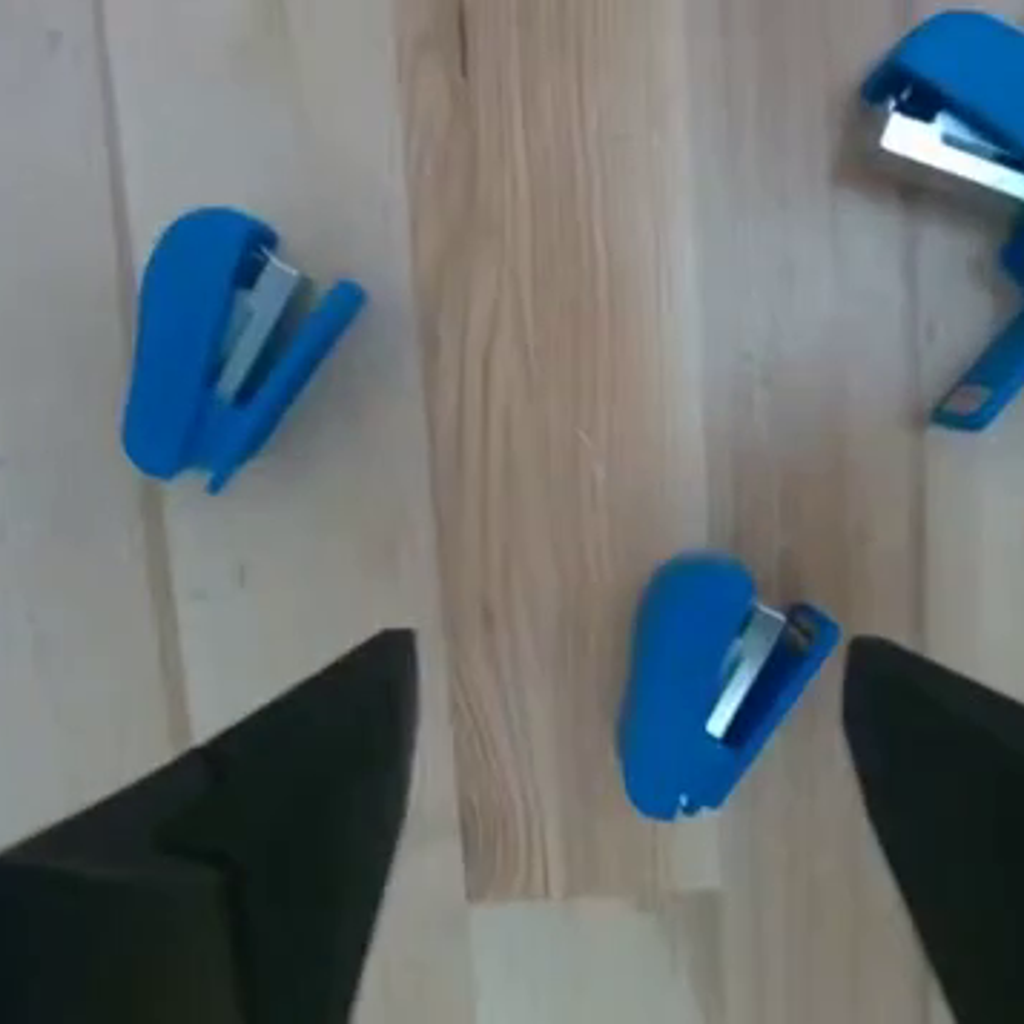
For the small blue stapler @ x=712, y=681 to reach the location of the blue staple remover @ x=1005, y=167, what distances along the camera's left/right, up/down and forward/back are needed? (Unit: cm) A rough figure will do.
4 centimeters to the right / 7 centimeters up / 1 centimeter back.
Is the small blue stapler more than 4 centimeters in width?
No.
